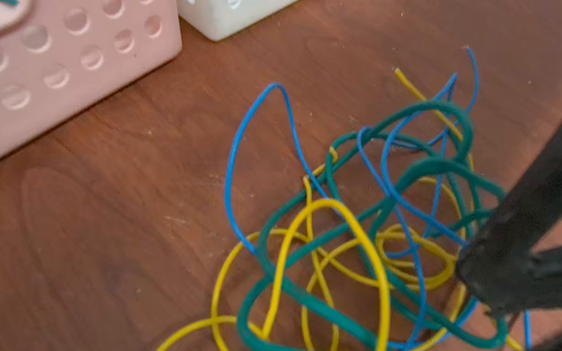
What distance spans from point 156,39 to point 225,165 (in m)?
0.063

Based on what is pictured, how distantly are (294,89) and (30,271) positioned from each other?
12.5 centimetres

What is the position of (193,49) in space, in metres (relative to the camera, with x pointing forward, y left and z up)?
(0.200, 0.044, 0.062)

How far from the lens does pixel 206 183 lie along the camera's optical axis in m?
0.157

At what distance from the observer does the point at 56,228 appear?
5.72 inches

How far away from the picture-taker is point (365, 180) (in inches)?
6.28

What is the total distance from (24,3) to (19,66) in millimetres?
22

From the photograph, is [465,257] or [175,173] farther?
[175,173]

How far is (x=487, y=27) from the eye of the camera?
0.230 meters

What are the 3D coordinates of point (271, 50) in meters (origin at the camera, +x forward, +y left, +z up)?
(0.204, 0.004, 0.065)

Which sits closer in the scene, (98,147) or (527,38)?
(98,147)

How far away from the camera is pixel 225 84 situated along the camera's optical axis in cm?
18.8

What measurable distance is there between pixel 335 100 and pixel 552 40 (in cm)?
17.4

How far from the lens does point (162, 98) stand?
181mm

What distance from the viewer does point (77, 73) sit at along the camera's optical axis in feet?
0.512

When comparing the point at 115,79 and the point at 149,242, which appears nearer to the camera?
the point at 149,242

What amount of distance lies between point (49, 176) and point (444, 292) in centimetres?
15.8

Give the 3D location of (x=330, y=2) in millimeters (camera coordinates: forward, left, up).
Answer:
(232, -33, 104)

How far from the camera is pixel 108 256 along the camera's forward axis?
0.459ft

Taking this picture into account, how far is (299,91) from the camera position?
187 mm

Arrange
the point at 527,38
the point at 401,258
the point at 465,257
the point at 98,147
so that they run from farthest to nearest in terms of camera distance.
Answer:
the point at 527,38
the point at 98,147
the point at 401,258
the point at 465,257

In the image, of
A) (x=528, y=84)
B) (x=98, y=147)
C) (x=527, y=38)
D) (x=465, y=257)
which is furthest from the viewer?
(x=527, y=38)

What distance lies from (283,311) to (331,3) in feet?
0.601
